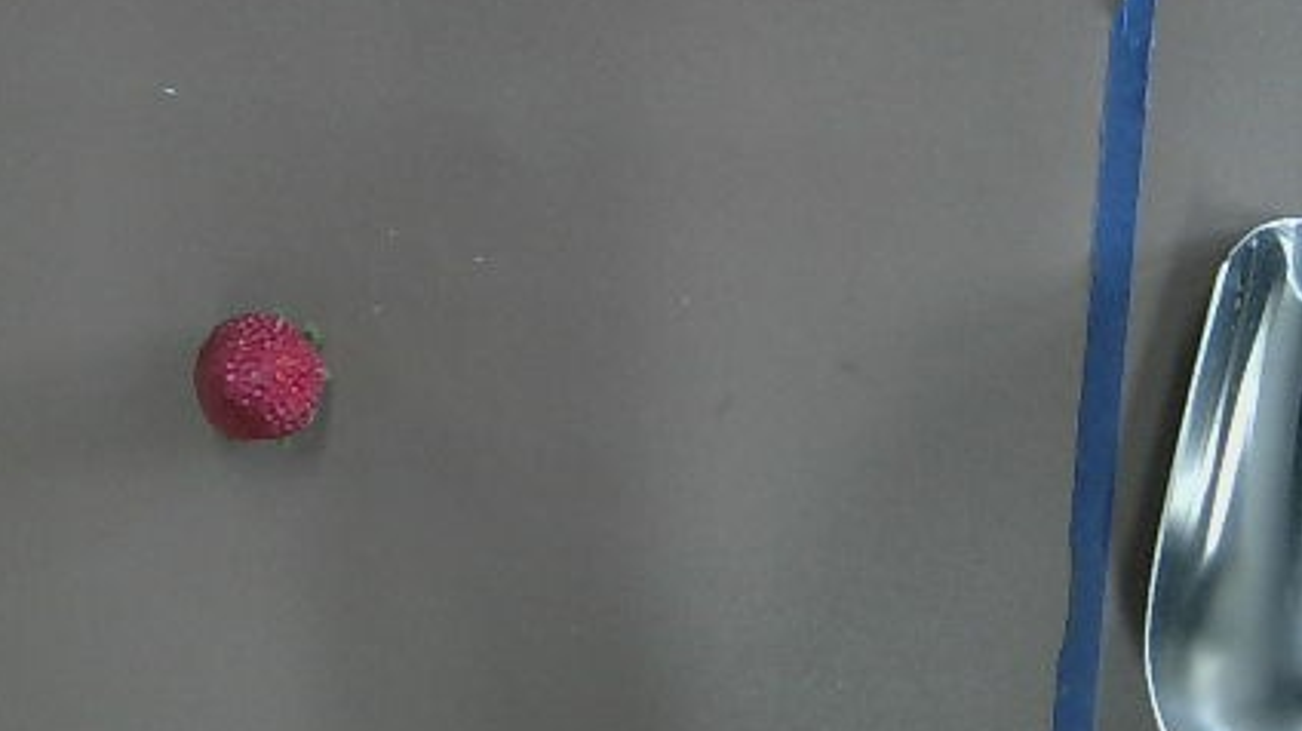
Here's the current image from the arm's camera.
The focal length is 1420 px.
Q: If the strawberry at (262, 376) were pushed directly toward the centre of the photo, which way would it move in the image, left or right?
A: Right
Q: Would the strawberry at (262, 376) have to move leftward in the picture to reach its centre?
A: No
